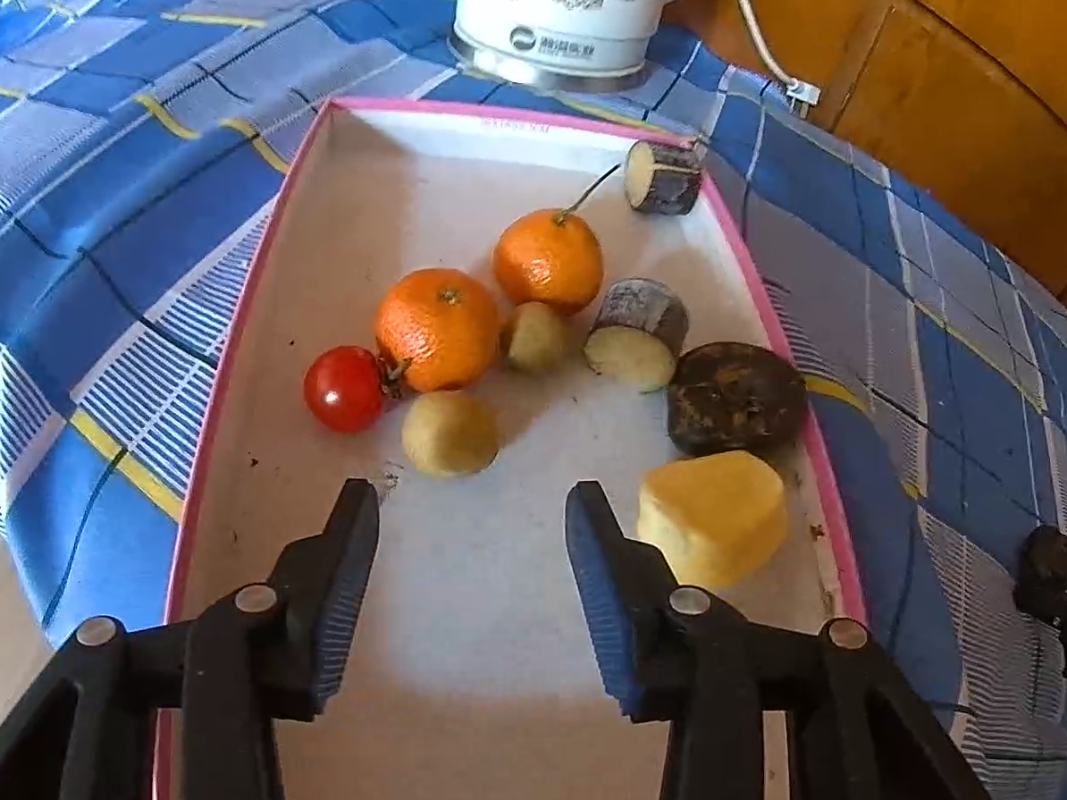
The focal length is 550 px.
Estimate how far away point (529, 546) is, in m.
0.154
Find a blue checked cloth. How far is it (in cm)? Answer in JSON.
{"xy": [73, 172], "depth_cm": 22.4}
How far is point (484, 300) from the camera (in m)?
0.168
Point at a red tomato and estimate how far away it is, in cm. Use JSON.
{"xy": [341, 382], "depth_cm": 15.5}
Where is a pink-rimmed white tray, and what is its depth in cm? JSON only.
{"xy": [471, 753], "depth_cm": 11.5}
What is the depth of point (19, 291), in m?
0.188
